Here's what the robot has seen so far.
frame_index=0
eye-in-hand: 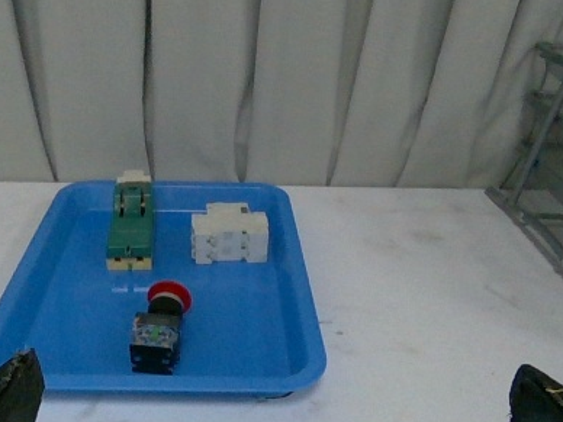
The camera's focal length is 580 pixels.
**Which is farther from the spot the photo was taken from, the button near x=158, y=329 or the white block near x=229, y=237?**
The white block, by depth.

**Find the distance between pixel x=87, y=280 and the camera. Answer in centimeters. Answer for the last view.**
About 54.6 cm from the camera.

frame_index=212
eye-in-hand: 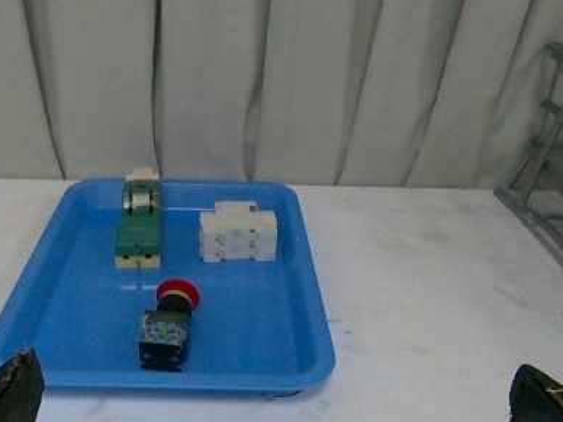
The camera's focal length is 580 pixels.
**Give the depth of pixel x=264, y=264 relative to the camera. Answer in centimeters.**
It's roughly 60.0 cm from the lens.

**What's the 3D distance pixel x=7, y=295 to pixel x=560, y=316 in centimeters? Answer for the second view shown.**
Somewhere around 52.0 cm.

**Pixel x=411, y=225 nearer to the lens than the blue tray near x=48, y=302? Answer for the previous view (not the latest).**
No.

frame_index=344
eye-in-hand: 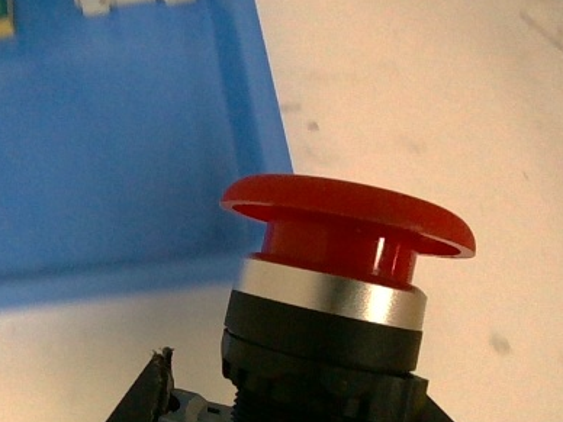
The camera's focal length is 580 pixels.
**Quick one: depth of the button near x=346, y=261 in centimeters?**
It's roughly 8.2 cm from the lens.

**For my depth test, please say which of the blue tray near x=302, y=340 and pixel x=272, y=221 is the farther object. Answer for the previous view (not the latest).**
Pixel x=272, y=221 sits farther back.

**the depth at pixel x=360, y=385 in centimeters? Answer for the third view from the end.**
Its depth is about 46.4 cm.

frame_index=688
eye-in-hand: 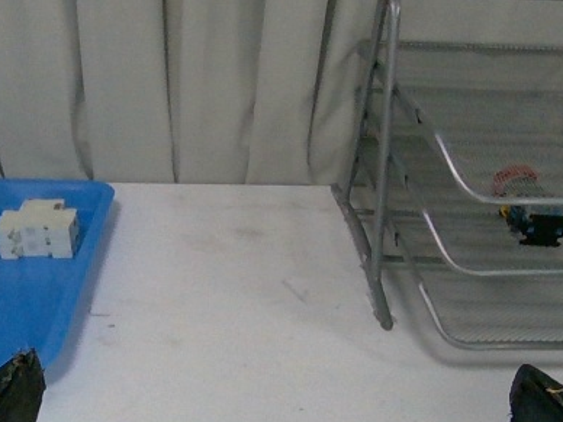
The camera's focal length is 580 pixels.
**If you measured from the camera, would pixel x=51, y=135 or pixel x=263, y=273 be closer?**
Pixel x=263, y=273 is closer.

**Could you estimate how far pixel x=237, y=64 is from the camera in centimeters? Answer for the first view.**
Roughly 65.9 cm from the viewpoint.

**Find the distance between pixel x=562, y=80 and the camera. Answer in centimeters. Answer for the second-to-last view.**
Depth: 40.2 cm.

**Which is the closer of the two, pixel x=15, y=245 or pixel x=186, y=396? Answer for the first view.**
Pixel x=186, y=396 is closest.

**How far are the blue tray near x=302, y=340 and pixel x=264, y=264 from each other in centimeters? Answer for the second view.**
Looks like 13.3 cm.

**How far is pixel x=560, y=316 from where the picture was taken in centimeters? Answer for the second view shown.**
Pixel x=560, y=316 sits about 57.2 cm away.

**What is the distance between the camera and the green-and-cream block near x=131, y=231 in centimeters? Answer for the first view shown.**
58.5 cm or so.

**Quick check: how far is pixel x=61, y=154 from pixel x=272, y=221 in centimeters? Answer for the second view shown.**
The distance is about 29.3 cm.

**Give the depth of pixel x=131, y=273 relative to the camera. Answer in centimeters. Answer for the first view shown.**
Estimated at 56.4 cm.

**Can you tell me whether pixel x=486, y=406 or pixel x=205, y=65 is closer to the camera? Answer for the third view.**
Pixel x=486, y=406, it seems.

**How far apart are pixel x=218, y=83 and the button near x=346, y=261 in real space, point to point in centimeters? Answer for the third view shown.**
Close to 29.0 cm.

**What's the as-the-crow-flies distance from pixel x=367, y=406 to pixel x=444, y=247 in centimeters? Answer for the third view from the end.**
Roughly 27.1 cm in a straight line.

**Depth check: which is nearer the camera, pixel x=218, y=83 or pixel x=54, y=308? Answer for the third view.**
Pixel x=54, y=308 is in front.

